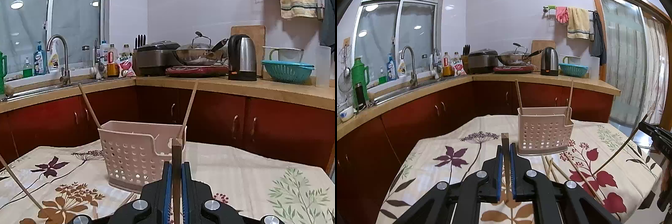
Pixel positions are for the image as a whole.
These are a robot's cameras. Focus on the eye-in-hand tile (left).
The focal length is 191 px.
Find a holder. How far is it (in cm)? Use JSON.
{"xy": [137, 153], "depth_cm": 37.1}
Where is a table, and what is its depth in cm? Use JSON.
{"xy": [284, 168], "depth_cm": 46.0}
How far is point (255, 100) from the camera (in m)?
0.677
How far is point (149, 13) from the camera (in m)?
1.730
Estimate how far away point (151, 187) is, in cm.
9.8
